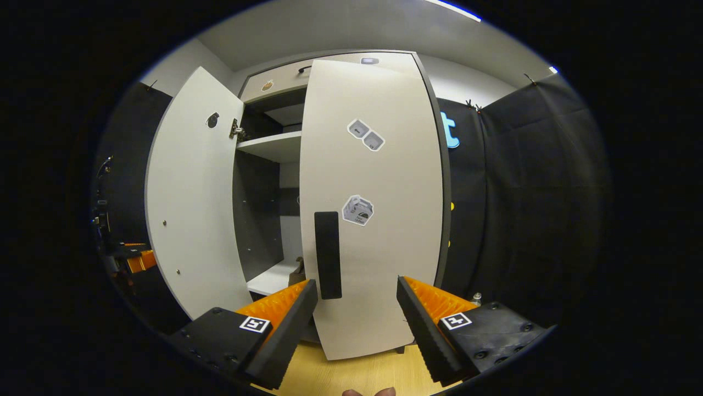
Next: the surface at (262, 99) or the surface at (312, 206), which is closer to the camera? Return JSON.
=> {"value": "surface at (312, 206)"}
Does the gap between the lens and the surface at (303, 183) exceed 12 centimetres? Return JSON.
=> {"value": true}
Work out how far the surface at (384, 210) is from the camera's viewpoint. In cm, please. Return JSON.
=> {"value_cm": 29.2}
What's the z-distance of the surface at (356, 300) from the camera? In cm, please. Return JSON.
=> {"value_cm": 29.8}
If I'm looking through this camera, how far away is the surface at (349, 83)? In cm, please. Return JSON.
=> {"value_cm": 29.2}
